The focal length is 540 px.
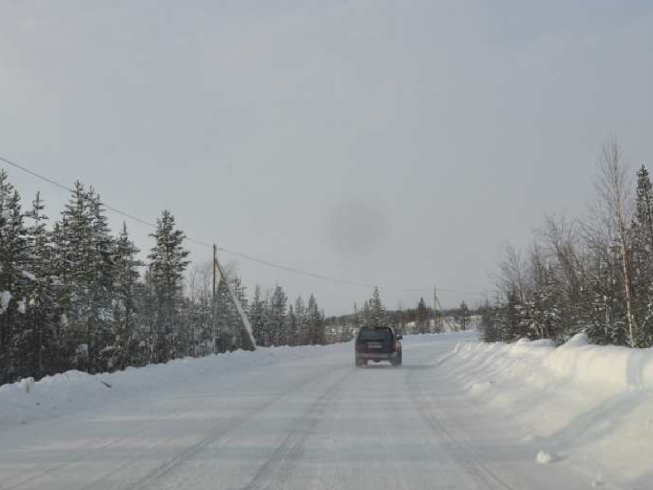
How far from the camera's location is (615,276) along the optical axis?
28081 mm

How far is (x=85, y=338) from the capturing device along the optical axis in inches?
1655

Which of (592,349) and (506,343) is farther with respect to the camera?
(506,343)

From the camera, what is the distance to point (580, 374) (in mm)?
10067

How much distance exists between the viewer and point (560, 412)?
337 inches

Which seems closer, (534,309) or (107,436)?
(107,436)

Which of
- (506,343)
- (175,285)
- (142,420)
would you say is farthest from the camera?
(175,285)

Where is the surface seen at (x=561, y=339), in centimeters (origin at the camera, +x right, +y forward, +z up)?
(1479, 3404, -595)

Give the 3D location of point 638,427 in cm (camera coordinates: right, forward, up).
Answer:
(375, 649, -219)

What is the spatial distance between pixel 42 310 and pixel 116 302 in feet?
19.4

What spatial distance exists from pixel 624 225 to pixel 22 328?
37.6 m

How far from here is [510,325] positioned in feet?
165

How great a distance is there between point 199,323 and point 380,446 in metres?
65.1

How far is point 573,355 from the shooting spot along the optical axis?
1098 cm

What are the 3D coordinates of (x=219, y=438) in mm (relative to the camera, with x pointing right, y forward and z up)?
(-1490, 7510, -2682)

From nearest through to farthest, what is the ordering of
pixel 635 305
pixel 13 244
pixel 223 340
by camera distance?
pixel 635 305 → pixel 13 244 → pixel 223 340

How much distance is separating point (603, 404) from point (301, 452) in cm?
454

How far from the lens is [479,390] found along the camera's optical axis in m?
13.2

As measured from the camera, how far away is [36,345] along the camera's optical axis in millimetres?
39428

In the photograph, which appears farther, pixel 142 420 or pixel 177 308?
pixel 177 308

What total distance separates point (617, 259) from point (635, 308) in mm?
2621

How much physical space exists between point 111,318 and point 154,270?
9891 mm

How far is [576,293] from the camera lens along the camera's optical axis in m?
31.1
